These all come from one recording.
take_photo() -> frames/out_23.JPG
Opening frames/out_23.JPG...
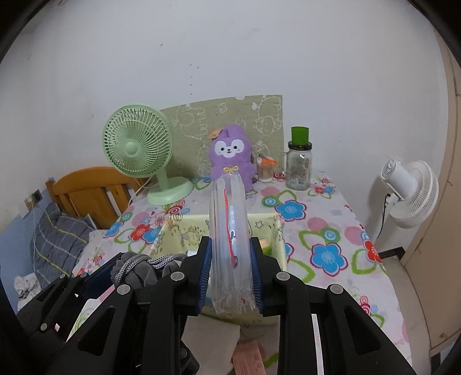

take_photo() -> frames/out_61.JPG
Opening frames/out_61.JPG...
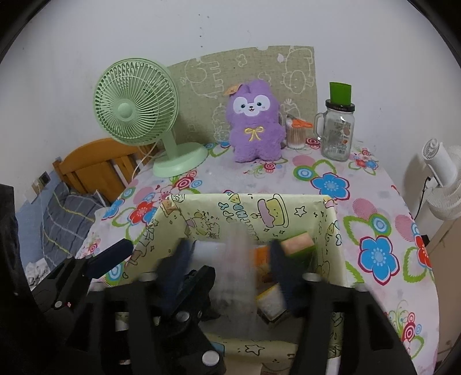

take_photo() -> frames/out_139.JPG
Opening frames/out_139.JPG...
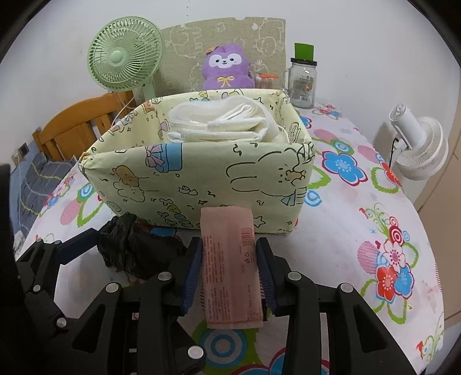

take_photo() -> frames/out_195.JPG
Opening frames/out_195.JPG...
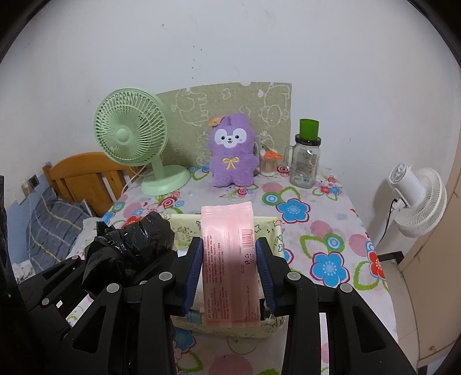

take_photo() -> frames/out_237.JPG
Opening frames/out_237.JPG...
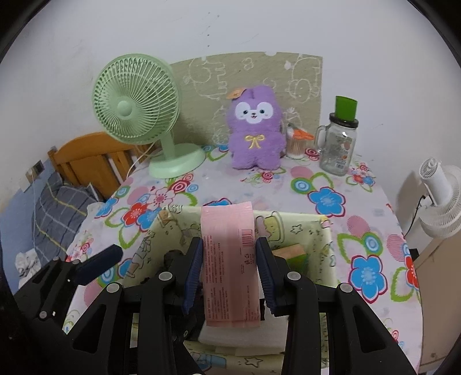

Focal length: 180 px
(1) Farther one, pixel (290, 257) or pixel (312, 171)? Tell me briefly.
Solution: Looks like pixel (312, 171).
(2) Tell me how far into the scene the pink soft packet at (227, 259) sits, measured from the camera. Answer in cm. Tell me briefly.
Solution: Somewhere near 11.4 centimetres.
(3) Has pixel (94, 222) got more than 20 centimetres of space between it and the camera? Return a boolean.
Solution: True
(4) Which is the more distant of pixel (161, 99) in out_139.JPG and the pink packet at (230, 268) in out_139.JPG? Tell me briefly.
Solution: Probably pixel (161, 99) in out_139.JPG.
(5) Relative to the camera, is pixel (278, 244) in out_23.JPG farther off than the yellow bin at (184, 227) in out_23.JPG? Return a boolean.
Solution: False
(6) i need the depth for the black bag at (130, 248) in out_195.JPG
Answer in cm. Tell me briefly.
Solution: Depth: 10.0 centimetres.
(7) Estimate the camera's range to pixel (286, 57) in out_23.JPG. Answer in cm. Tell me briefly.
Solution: Looks like 42.2 centimetres.
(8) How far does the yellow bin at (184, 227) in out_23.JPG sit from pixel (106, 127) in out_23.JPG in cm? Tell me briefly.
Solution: Around 35.8 centimetres, point to point.
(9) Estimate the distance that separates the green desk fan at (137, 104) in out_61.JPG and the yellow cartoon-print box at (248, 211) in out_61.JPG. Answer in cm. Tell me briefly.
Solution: Roughly 30.1 centimetres in a straight line.
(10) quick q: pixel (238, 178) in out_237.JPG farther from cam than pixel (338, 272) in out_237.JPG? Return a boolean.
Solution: True
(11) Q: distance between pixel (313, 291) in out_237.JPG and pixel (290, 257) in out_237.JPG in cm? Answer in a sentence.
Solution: I'd say 12.3 centimetres.
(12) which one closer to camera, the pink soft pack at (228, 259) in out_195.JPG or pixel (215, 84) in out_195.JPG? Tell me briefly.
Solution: The pink soft pack at (228, 259) in out_195.JPG, I think.
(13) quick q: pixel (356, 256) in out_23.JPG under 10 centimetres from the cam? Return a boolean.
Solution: False
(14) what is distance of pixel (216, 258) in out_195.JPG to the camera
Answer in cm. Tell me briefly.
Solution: Looks like 11.6 centimetres.
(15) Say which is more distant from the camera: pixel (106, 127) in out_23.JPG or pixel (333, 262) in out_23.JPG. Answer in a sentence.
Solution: That would be pixel (106, 127) in out_23.JPG.
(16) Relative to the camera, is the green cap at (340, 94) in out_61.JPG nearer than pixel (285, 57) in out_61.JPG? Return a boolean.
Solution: True
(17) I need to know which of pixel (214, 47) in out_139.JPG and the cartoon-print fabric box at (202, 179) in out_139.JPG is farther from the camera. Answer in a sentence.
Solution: Pixel (214, 47) in out_139.JPG is further.
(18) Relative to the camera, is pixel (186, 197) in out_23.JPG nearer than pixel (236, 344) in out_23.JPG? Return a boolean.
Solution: False
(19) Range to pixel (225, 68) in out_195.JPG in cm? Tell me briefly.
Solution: 43.1 centimetres or so.
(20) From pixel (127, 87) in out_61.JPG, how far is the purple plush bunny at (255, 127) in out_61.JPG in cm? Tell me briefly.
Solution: Best guess: 29.5 centimetres.
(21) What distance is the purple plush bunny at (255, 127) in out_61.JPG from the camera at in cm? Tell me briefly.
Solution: Roughly 38.3 centimetres from the viewpoint.
